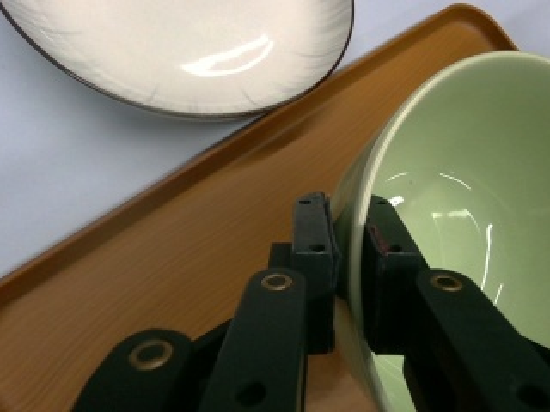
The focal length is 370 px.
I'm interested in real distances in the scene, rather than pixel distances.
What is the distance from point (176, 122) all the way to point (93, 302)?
11.3 centimetres

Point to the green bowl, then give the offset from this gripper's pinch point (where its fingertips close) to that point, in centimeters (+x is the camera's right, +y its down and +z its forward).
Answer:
[525, 196], offset (10.6, -1.1, 6.5)

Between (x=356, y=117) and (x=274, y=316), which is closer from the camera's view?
(x=274, y=316)

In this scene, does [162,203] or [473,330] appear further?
[162,203]

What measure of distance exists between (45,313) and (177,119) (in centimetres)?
12.4

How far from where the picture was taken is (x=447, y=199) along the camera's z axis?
18.6cm

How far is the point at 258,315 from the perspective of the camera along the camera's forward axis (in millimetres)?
65

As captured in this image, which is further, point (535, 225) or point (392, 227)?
point (535, 225)

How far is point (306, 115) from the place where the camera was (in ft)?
0.881

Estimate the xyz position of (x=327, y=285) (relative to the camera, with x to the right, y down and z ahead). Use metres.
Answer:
(0.011, 0.017, 0.080)

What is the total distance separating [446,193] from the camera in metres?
0.186

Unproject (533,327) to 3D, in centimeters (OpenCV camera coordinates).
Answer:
(12.6, 5.9, 17.1)

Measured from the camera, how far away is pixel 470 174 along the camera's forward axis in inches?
7.17

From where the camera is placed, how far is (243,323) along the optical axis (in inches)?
2.49

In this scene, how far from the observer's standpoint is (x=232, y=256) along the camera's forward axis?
223mm

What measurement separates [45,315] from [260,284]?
0.512 feet

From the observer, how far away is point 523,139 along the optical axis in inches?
6.47

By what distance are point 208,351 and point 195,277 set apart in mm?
146
